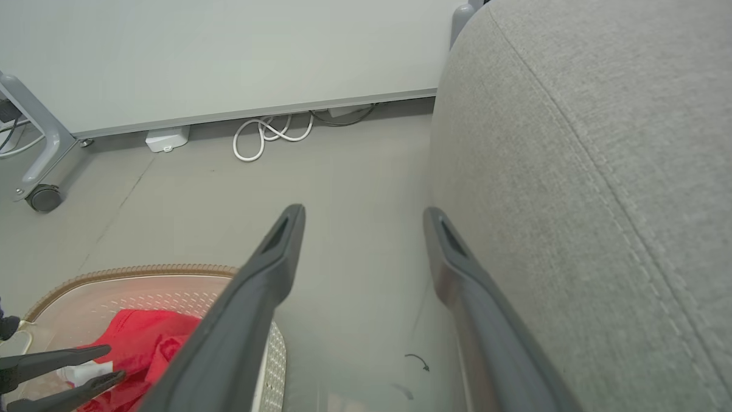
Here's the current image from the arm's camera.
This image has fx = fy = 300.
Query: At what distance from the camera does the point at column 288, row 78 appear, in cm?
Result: 61.6 cm.
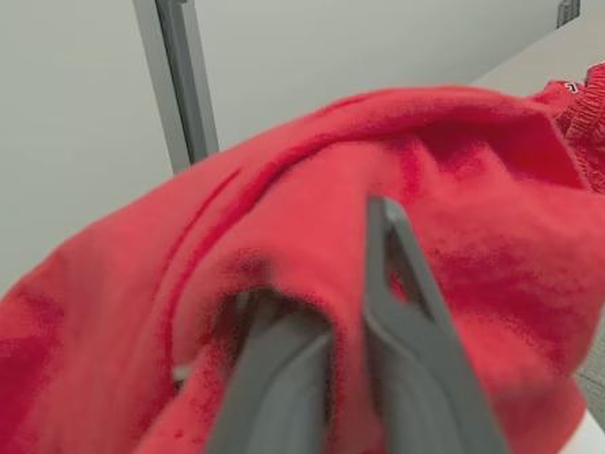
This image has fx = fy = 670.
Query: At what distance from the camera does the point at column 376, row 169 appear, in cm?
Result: 10.4 cm.
